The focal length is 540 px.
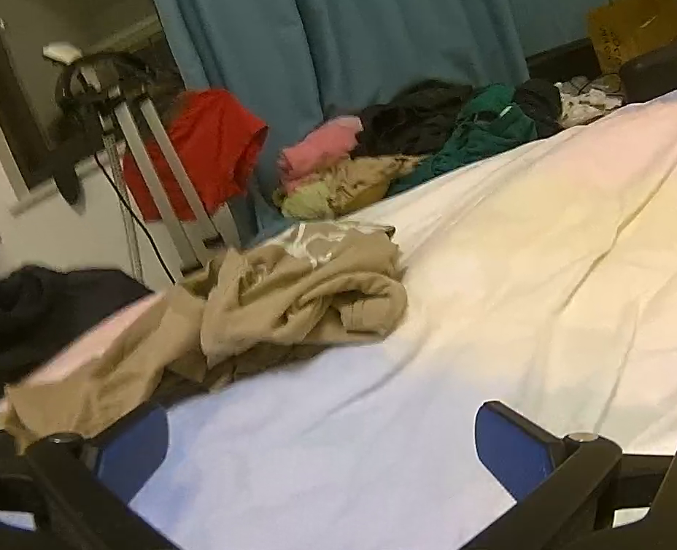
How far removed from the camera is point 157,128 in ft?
3.98

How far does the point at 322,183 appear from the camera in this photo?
135.5 centimetres

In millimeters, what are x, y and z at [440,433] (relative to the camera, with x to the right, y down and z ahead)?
(58, 89, 293)

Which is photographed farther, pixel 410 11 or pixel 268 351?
pixel 410 11

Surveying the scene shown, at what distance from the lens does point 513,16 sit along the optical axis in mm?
1515

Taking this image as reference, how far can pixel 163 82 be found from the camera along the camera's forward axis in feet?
4.38

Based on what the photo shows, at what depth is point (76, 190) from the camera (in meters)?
1.61

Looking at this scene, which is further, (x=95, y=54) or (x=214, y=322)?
(x=95, y=54)

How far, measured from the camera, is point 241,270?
41.8 cm

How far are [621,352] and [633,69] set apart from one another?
91.4 centimetres

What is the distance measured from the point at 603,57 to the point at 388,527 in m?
1.56

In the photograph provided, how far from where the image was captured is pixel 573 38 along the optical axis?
155.9 cm

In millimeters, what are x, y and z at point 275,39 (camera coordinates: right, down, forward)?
(-176, -672, 1435)

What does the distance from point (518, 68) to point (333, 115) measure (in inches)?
23.78

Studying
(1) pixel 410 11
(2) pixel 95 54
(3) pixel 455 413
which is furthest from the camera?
(1) pixel 410 11

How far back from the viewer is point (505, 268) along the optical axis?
424mm

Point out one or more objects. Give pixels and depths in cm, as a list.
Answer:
- sheet (604, 266): 38.4 cm

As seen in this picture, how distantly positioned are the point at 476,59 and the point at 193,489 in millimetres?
1564
